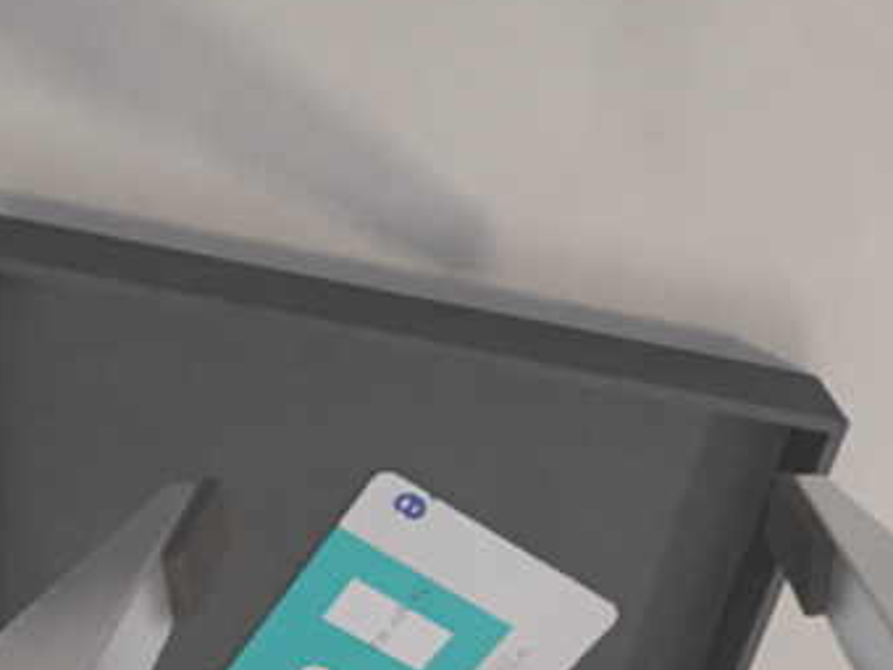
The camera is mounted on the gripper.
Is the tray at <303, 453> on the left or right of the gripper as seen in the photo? left
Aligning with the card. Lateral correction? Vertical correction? 2.1cm to the left, 6.4cm down
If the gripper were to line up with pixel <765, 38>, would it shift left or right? right
